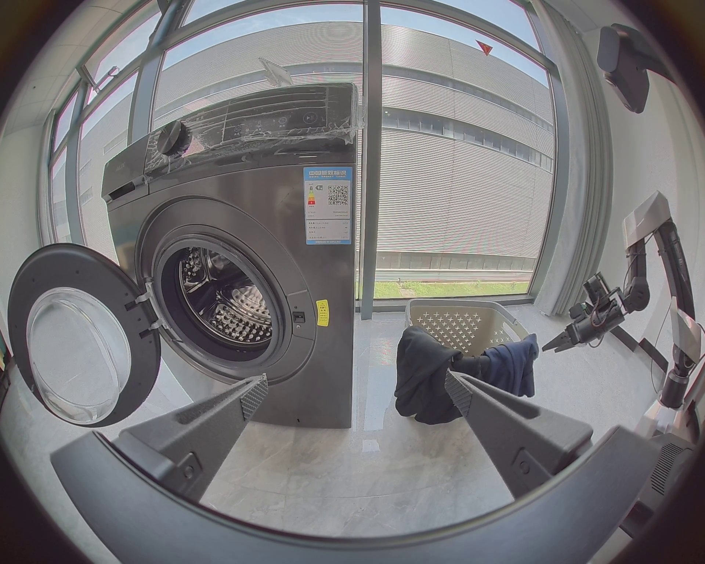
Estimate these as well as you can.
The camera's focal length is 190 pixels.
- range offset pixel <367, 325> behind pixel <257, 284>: 75 cm
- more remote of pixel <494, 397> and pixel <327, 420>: pixel <327, 420>
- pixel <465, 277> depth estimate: 122 cm
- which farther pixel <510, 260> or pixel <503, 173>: pixel <510, 260>
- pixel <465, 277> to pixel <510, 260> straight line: 42 cm
